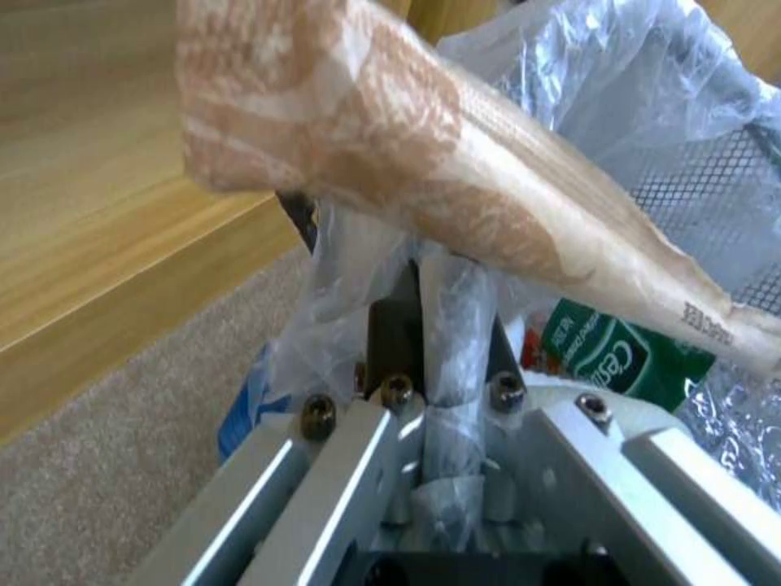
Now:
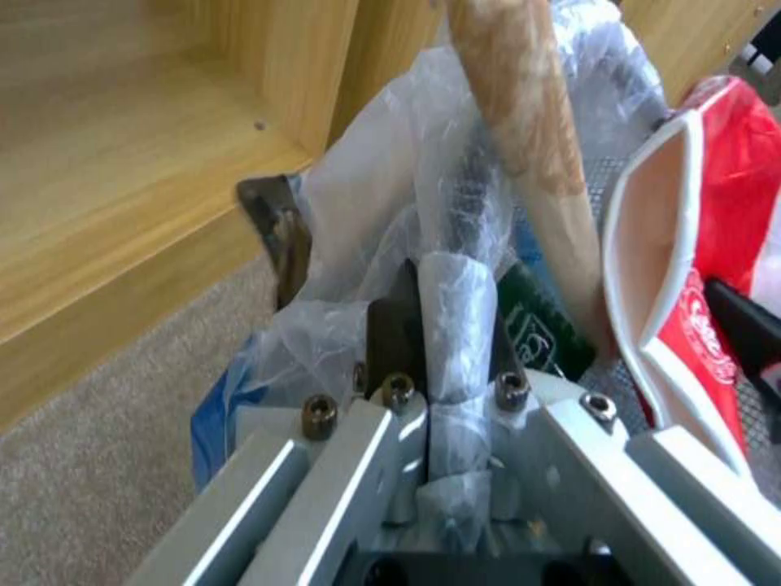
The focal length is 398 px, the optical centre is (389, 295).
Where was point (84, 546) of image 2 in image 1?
[136, 526]
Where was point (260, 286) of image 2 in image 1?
[306, 272]
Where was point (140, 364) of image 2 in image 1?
[189, 346]
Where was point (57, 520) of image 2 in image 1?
[110, 497]
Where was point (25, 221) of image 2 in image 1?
[84, 198]
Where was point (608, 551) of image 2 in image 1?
on the gripper
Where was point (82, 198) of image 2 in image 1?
[137, 176]
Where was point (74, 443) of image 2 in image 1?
[126, 422]
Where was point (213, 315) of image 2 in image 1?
[260, 300]
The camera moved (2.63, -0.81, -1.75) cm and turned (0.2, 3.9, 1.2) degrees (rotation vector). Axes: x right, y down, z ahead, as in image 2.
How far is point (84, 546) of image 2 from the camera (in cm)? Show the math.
Match in image 1: (136, 526)
Lens distortion: small, but non-square pixels can throw off triangulation
Depth ~ 32.6 cm
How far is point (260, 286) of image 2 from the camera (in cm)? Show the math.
Match in image 1: (306, 272)
Lens distortion: small
Without the rotation = (306, 272) rotated by (-0.2, -3.9, -1.2) degrees = (277, 275)
Disparity in x = 277 - 260 = 17 px
Pixels from centre = 277 - 389 = -112 px
Depth = (focal length * move right - pixels from centre * move ahead) / disparity = (398 * 2.63 - (-112) * (-1.75)) / 17 = (1046.74 - 196) / 17 = 850.74 / 17 = 50.0 cm
